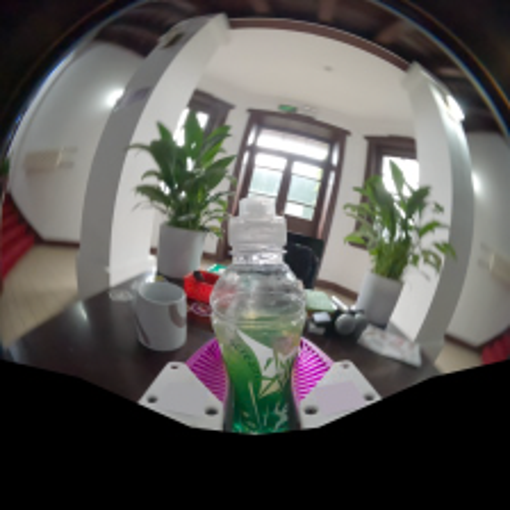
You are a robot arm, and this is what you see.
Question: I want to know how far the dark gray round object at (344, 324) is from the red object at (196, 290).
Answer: 37.1cm

